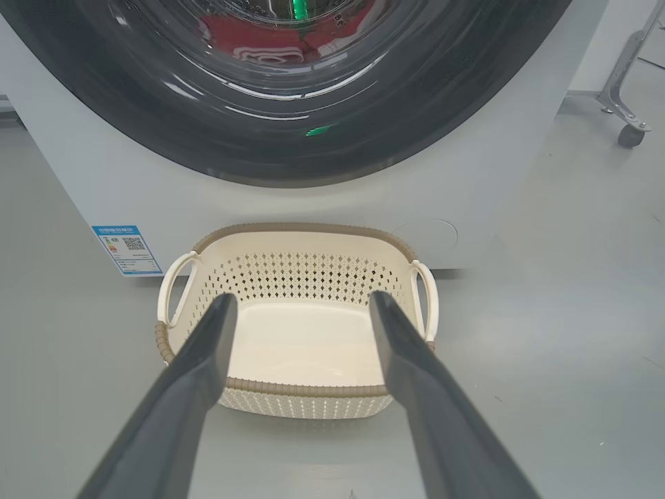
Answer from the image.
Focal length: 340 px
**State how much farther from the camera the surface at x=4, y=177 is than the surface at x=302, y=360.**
0.289 m.

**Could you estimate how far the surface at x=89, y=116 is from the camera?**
0.346 m.

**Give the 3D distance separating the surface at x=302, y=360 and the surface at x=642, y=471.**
0.427 m.

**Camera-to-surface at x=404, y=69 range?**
0.329 m.

